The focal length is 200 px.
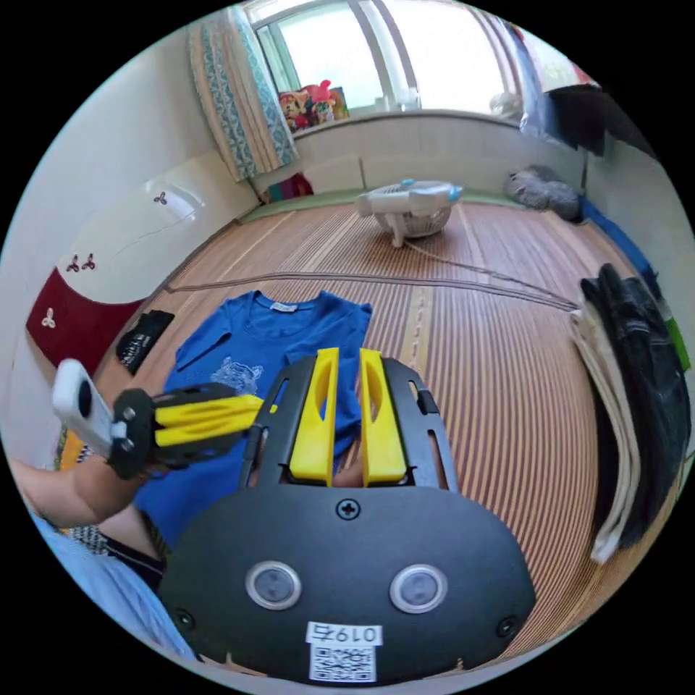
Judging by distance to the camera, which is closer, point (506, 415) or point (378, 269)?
point (506, 415)

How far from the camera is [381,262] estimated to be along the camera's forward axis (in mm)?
669

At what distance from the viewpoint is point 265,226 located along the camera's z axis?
1285 mm

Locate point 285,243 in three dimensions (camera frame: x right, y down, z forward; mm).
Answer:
(-345, -592, 959)

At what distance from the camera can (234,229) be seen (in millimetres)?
1520

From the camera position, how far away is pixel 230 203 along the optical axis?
4.809 ft

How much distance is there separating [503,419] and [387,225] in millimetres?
799

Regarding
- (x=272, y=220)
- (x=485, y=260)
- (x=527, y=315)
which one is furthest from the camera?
(x=272, y=220)

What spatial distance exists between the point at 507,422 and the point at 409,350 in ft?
0.819

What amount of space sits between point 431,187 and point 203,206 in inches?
73.83

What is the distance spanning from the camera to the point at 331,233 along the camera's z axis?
90.6 cm

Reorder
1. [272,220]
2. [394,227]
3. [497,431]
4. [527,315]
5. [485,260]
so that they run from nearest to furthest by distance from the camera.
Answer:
1. [497,431]
2. [527,315]
3. [485,260]
4. [394,227]
5. [272,220]

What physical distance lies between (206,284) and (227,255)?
32.8 cm

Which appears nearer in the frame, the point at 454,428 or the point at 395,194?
the point at 454,428

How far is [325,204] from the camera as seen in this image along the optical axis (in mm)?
1296

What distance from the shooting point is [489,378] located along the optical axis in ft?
1.136

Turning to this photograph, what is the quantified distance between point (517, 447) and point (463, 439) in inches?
4.22

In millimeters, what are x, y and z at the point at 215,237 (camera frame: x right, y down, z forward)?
(-1222, -1061, 1411)

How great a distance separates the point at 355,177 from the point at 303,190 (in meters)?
0.541

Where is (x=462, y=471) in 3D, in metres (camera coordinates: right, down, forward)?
(0.185, 0.193, 0.271)

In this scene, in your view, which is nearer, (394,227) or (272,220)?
(394,227)

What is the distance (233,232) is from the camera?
1.480m

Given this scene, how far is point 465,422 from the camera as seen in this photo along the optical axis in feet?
1.036
